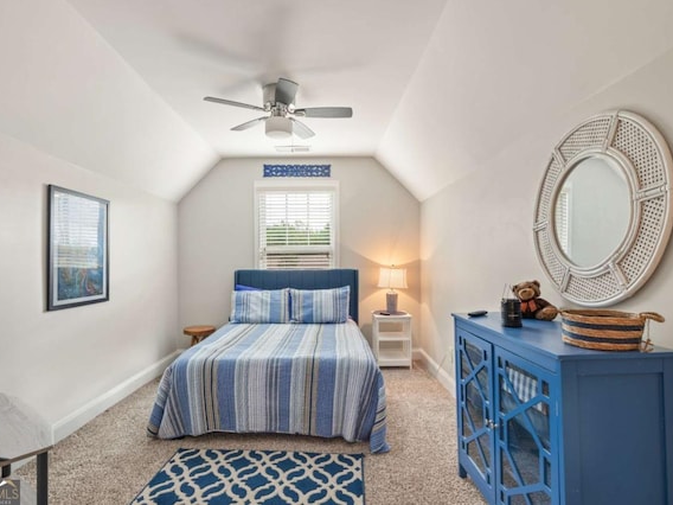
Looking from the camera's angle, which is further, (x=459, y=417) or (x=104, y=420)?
(x=104, y=420)

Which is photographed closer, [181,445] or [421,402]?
[181,445]

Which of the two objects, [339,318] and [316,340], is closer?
[316,340]

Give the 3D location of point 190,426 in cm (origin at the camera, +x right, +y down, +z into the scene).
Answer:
(-106, 126, 255)

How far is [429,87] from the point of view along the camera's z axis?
269 centimetres

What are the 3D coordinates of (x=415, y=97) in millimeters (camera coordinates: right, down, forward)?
(639, -1263, 2950)

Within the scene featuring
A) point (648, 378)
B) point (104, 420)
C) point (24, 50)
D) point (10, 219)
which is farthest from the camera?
point (104, 420)

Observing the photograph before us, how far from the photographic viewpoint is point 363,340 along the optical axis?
10.7 feet

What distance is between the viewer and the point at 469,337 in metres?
2.04

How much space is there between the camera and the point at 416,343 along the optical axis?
15.6 ft

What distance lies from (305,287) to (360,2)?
320 centimetres

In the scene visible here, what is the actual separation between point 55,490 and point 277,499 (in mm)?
1297

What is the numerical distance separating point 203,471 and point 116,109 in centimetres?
262

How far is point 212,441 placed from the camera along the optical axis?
101 inches

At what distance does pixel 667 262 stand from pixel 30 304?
3482 mm

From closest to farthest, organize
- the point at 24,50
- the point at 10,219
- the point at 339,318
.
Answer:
the point at 24,50 → the point at 10,219 → the point at 339,318

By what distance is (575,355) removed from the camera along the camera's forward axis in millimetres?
1276

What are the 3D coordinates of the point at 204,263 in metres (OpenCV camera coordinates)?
(-1.77, 0.15, 4.71)

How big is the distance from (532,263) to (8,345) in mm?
3325

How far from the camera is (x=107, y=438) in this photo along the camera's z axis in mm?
2613

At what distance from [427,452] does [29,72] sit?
133 inches

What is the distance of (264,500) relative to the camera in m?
1.97

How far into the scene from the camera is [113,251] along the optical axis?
332 centimetres
